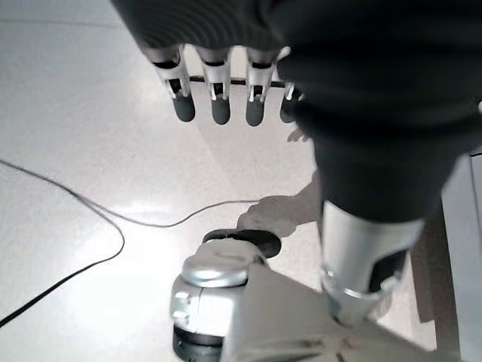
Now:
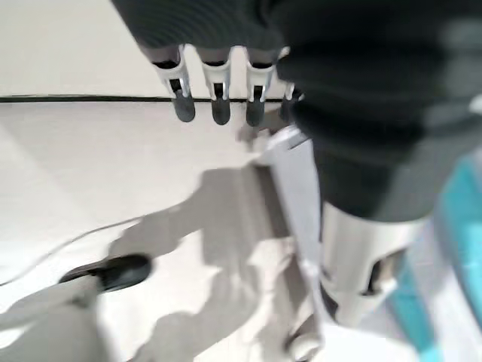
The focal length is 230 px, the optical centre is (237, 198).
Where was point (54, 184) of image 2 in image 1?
[207, 157]
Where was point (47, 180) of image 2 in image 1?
[202, 153]
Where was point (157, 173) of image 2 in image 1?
[289, 158]
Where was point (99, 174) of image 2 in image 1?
[241, 153]
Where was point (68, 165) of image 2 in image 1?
[218, 142]
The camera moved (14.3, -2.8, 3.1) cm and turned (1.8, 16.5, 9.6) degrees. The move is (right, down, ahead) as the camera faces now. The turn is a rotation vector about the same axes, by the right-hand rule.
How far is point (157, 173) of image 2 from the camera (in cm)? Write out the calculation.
Match in image 1: (289, 158)
Lens distortion: small
Corrected for the turn = (289, 158) rotated by (-1.8, -16.5, -9.6) degrees = (215, 164)
Shift in x = 215 - 157 = 58 px
Pixels from centre = 215 - 237 = -22 px
Depth = (focal length × move right - pixels from centre × move ahead) / shift = (230 × 14.3 - (-22) × 3.1) / 58 = (3289 - (-68.2)) / 58 = 3357.2 / 58 = 57.9 cm
